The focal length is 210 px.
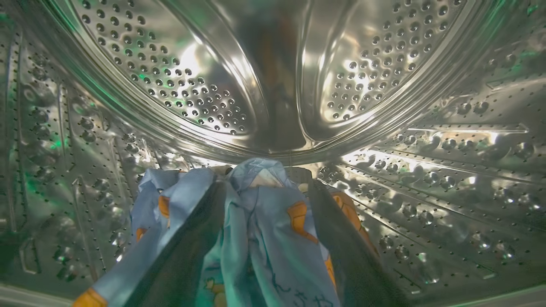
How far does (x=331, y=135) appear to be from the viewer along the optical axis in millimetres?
295

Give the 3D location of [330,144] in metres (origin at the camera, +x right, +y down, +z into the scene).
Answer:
(0.085, -0.004, 0.299)

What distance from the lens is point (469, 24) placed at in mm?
189

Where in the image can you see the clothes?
(273,230)

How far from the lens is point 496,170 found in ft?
0.557

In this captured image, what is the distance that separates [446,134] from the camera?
21.1cm

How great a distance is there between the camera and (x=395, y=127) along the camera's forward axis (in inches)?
10.02

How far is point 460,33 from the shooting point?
19.5 centimetres

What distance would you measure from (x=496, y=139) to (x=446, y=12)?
13.3 cm

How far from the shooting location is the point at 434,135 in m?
0.220

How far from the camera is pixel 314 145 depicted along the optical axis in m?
0.304

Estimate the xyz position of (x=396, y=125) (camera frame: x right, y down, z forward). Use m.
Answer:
(0.154, -0.027, 0.256)
